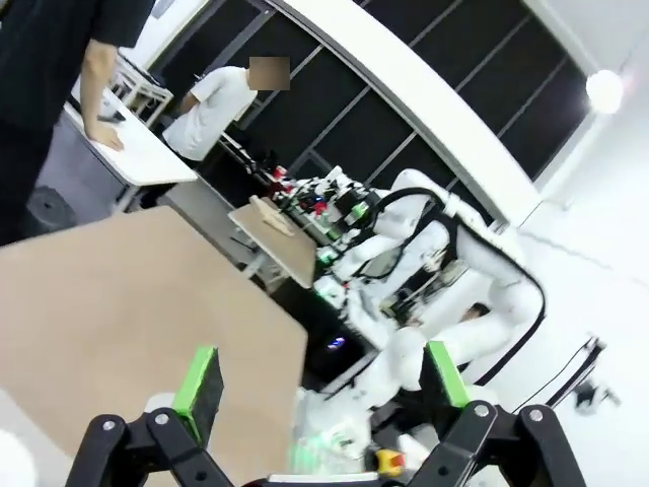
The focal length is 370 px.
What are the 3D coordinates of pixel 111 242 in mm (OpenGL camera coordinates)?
(-444, 15, -680)

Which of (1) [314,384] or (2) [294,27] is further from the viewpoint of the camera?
(2) [294,27]

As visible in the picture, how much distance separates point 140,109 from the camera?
3.701 meters

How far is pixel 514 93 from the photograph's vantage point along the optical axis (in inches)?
170.26

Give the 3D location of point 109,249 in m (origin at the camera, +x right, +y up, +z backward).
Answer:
(-0.434, 0.002, -0.656)

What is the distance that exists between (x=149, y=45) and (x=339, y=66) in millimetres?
2888

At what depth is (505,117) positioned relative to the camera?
4.426 meters

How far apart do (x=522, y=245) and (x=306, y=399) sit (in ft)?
13.673

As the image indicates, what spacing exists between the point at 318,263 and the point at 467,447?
99.78 inches

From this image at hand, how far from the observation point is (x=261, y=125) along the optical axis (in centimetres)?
482.4

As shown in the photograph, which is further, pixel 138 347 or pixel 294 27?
pixel 294 27

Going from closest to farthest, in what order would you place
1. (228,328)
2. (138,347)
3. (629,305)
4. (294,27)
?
(138,347), (228,328), (629,305), (294,27)

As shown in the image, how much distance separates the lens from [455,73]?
4328 millimetres

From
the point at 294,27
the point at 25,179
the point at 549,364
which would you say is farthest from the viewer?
the point at 294,27

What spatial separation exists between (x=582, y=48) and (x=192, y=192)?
5.674 meters

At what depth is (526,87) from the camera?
14.042ft

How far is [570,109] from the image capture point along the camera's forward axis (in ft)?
14.083

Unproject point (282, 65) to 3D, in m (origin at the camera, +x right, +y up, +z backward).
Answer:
(-0.295, 1.331, -2.409)

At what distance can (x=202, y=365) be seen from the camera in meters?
0.133

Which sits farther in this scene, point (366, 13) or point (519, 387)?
point (366, 13)

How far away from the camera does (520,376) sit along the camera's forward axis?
9.247 feet

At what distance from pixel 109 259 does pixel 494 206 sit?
503.2cm

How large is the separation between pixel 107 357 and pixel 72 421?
0.139 metres
